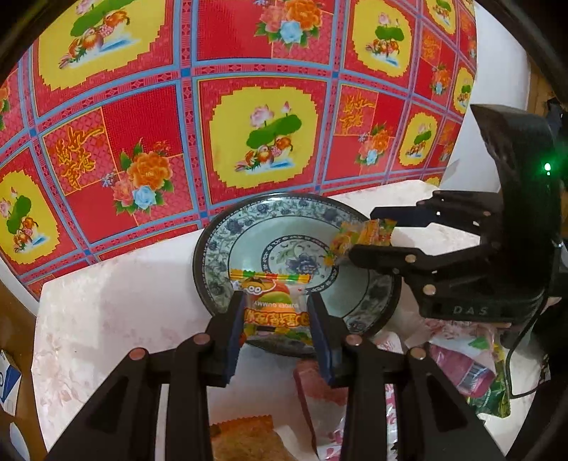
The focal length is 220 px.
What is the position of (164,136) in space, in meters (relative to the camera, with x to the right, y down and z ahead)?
(-0.093, -0.089, 0.151)

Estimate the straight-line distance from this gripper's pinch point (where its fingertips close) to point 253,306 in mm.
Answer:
22

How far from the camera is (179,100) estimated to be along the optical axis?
13.5 centimetres

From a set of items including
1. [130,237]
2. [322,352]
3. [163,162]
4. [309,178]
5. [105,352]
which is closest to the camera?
[322,352]

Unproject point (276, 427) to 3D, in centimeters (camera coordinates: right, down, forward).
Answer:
(0.1, 11.2, 9.5)

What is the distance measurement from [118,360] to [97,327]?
39mm

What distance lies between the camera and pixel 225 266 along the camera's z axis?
6.95 inches

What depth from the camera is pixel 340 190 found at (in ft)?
0.966

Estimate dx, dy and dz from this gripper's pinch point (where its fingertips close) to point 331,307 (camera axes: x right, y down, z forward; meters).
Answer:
(0.043, 0.015, 0.025)

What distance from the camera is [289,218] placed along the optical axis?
22.7 centimetres

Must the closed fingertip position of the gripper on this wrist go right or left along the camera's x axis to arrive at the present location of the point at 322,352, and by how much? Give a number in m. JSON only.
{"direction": "right", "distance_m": 0.020}

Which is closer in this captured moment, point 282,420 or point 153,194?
point 282,420

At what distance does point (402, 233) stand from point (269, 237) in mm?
158

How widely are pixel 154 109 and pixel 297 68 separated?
131 mm

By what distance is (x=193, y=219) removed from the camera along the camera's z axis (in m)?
0.223

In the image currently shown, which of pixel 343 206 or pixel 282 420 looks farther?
pixel 343 206

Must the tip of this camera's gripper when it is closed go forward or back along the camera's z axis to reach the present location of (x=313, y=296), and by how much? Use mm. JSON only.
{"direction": "back", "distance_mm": 19}

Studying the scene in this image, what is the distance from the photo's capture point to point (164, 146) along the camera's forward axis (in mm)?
157

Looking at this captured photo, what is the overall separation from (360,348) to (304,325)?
3.5 centimetres

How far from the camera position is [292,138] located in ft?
0.683

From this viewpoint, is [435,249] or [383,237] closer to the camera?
[383,237]

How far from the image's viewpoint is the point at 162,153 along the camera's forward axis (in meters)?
0.160

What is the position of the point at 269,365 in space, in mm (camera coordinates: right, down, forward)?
(-4, 81, 126)

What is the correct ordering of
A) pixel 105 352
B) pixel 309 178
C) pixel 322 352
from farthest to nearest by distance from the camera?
pixel 309 178 → pixel 105 352 → pixel 322 352

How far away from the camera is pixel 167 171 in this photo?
0.173 meters

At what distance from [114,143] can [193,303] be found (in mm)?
150

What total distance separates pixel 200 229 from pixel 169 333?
0.372 ft
